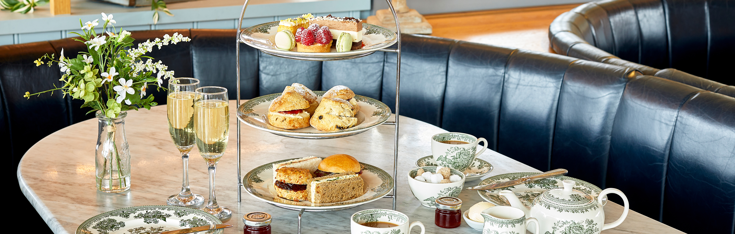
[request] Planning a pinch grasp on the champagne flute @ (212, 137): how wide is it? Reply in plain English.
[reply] The real width of the champagne flute @ (212, 137) is roughly 0.05 metres.
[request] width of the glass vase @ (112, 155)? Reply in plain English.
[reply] Side to side, the width of the glass vase @ (112, 155) is about 0.06 metres.
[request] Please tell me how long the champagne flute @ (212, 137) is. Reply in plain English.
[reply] The overall length of the champagne flute @ (212, 137) works out to 0.21 metres.
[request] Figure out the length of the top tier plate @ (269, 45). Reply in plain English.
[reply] The real-world length of the top tier plate @ (269, 45) comes to approximately 0.26 metres.
